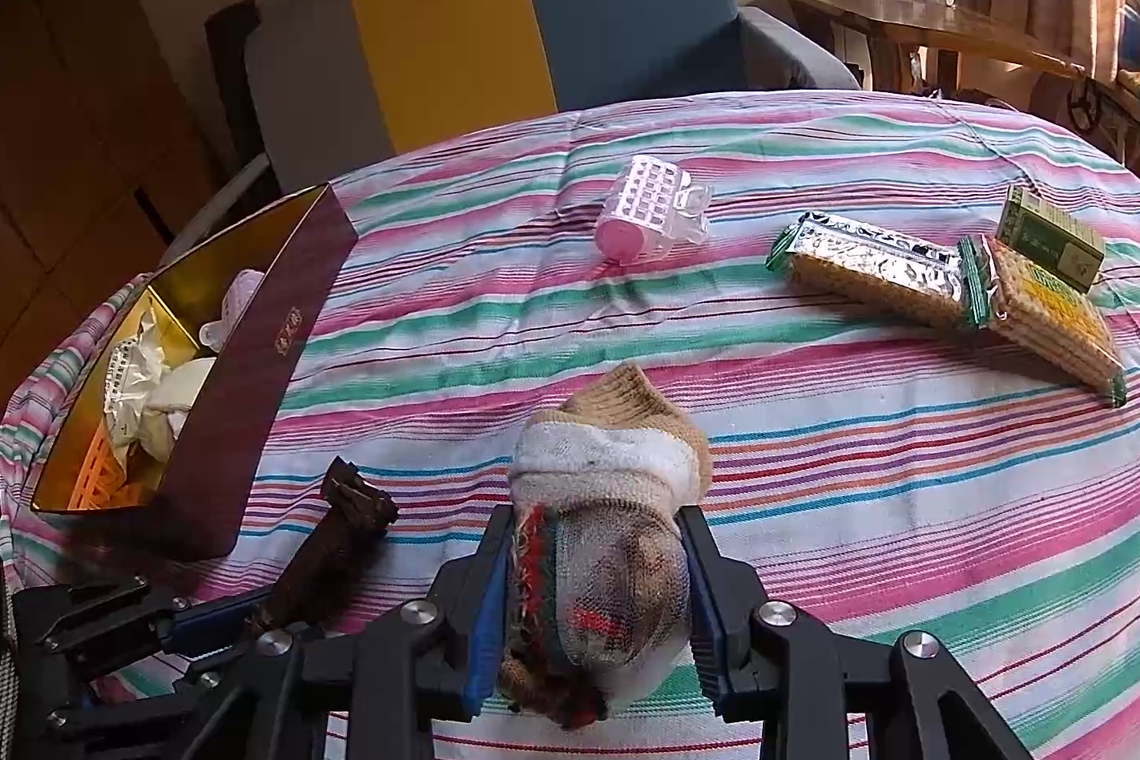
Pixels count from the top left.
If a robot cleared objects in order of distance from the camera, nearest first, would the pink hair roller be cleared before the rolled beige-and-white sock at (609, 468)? no
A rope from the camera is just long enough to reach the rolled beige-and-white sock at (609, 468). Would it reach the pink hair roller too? no
